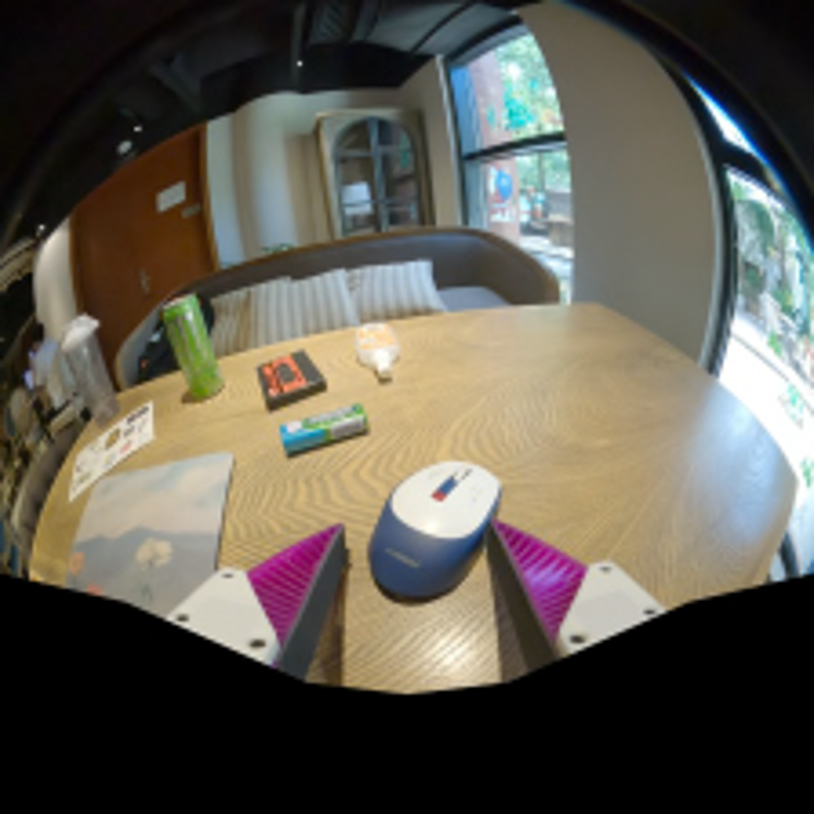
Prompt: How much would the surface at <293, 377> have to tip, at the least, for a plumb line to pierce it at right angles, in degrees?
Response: 2

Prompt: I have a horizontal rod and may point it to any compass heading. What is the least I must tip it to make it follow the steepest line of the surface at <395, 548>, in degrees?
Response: 38

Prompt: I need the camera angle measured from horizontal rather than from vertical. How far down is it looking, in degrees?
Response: 35

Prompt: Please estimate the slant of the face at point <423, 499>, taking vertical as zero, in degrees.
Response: 84

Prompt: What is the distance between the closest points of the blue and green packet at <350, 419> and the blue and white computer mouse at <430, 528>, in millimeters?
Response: 103

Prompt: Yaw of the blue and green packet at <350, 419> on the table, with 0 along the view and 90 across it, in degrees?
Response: 72

